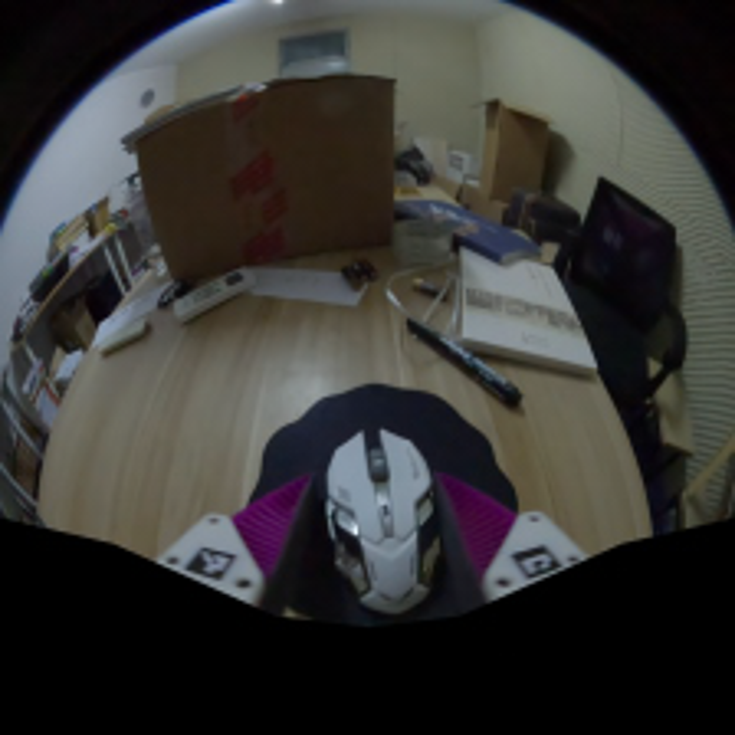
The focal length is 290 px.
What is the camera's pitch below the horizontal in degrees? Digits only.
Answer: 48
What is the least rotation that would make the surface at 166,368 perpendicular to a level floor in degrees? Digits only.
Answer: 90
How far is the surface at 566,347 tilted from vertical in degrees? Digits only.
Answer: 88
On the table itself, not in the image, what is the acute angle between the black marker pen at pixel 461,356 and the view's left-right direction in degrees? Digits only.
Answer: 51
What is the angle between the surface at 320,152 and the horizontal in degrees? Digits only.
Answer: 90
